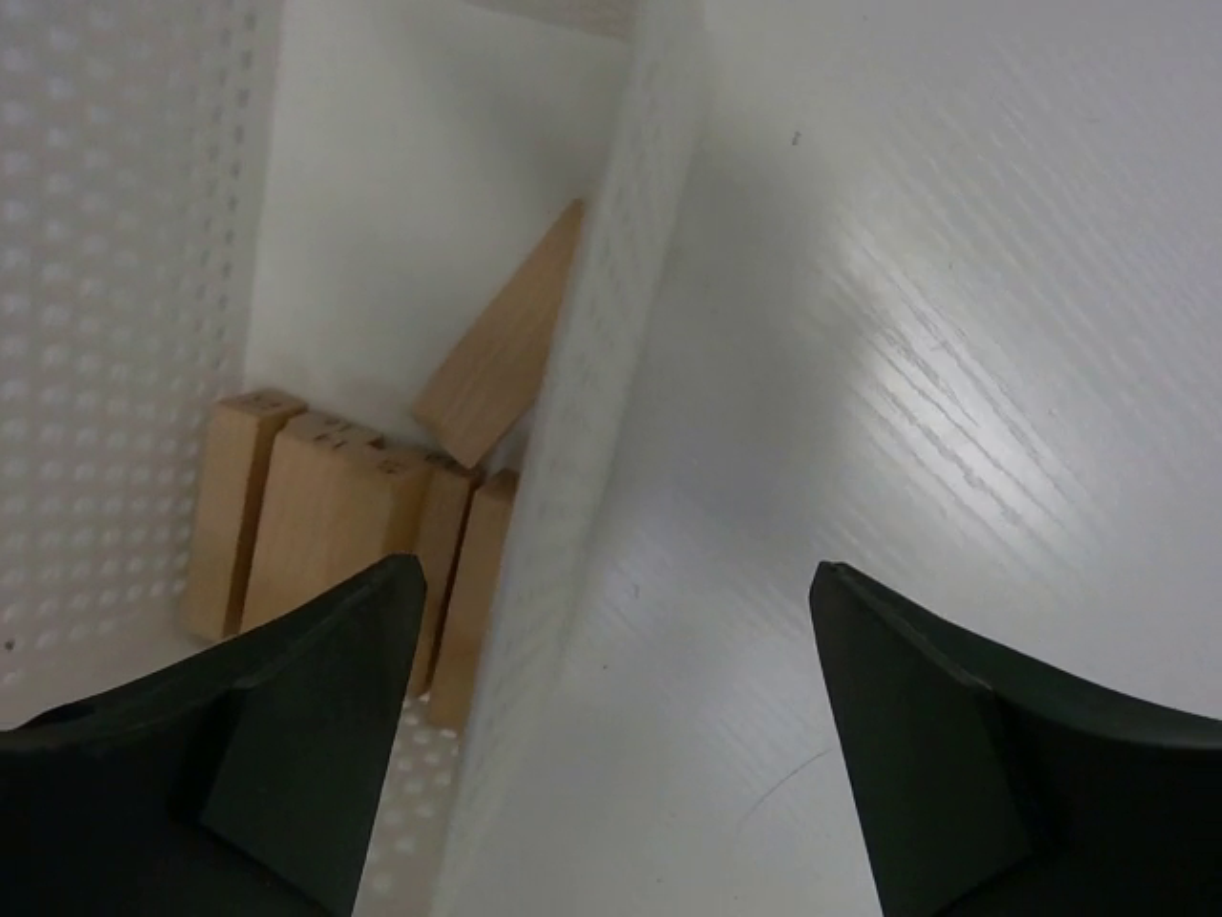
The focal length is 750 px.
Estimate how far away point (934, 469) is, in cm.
20.4
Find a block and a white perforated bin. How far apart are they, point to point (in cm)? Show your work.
Block: pixel (243, 425), depth ≈ 21.0 cm
White perforated bin: pixel (287, 195), depth ≈ 21.4 cm
Offset in the image plane ≈ 6.7 cm
Depth offset = 21.4 − 21.0 = 0.4 cm
Distance = √(offset in the image plane² + depth offset²) = √(6.7² + 0.4²) = 6.7 cm
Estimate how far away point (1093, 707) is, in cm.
7.5
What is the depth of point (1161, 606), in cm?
20.3
